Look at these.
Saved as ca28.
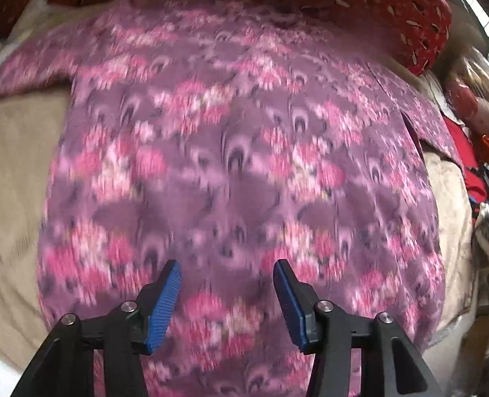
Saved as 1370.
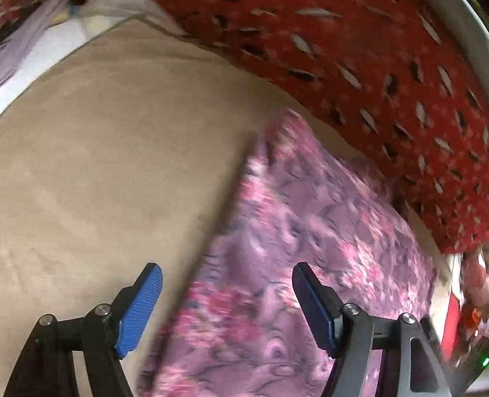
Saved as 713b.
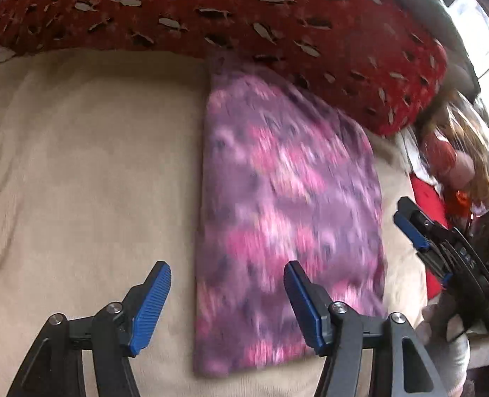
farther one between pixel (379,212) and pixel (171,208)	Pixel (379,212).
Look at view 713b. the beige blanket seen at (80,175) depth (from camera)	14.0 cm.
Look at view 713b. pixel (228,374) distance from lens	12.3 cm.
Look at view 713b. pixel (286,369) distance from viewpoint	13.8 cm.
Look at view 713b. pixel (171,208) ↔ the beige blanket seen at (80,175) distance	8.5 cm.
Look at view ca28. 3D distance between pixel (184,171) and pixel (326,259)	12.6 cm.
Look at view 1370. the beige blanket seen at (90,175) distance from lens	13.0 cm.
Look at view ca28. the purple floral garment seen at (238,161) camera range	16.1 cm.
